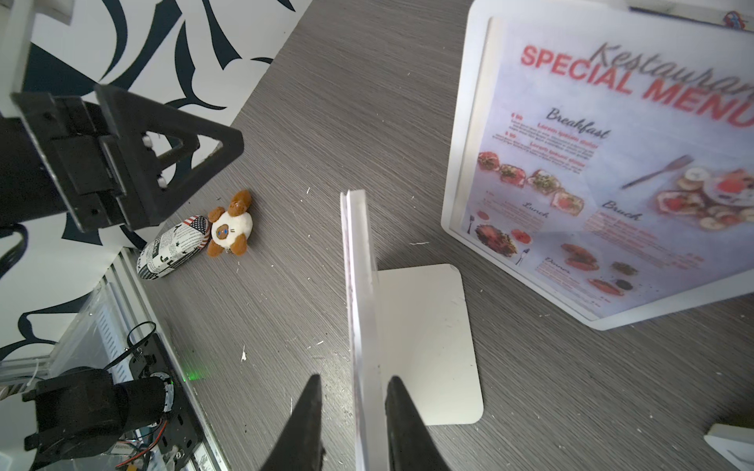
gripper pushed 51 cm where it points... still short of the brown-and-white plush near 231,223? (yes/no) No.
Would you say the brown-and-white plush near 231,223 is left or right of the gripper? Left.
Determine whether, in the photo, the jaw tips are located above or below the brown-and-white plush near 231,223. Below.
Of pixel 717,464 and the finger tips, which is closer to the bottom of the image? Pixel 717,464.
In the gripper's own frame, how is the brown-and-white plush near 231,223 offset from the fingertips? 20.3 cm left, 7.3 cm down, 30.5 cm forward.
